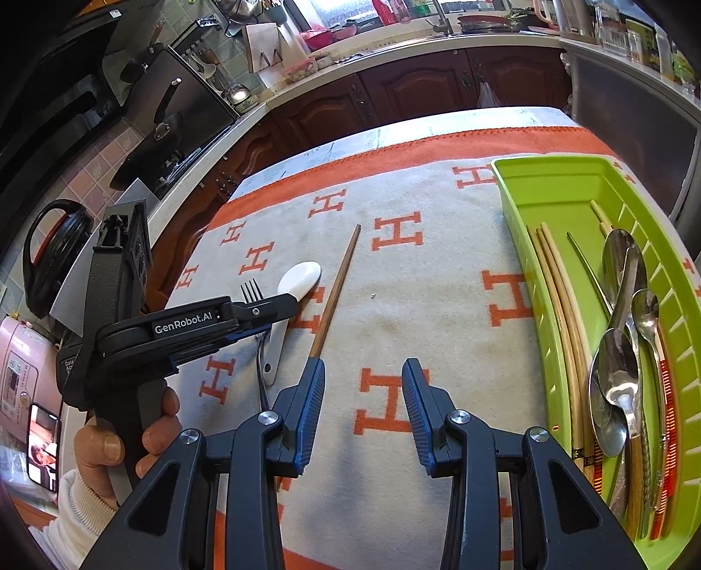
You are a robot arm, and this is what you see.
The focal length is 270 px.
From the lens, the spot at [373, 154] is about 34.3 cm away.
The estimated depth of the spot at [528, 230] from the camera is 18.1 cm.
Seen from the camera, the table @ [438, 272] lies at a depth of 19.7 cm.
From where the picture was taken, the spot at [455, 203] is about 23.0 cm away.
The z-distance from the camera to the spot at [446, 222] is 22.1 cm.
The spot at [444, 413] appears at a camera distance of 8.3 cm.
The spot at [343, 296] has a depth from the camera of 22.1 cm.
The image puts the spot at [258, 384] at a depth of 20.5 cm.
